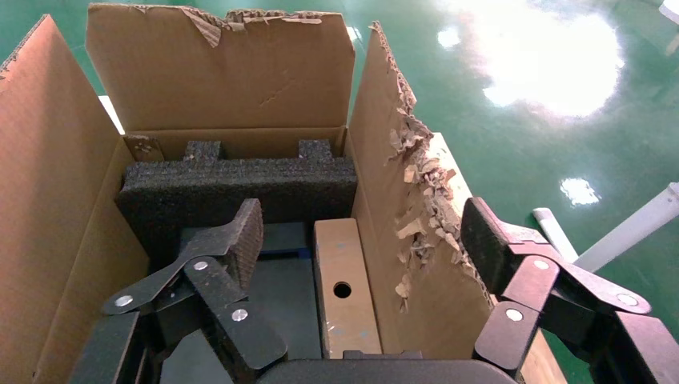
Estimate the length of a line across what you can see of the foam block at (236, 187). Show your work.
Real size ~ 27.7 cm
Edges: (125, 218), (347, 158)
Apparent size = sqrt((347 - 125)**2 + (218 - 158)**2) = 230 px
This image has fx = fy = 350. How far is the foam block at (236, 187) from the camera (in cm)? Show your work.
Depth = focal length * real size / apparent size = 350 * 27.7 / 230 = 42.2 cm
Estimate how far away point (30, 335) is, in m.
0.256
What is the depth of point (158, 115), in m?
0.421
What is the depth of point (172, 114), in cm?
42.3
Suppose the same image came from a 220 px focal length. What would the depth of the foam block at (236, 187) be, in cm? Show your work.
Depth = focal length * real size / apparent size = 220 * 27.7 / 230 = 26.5 cm
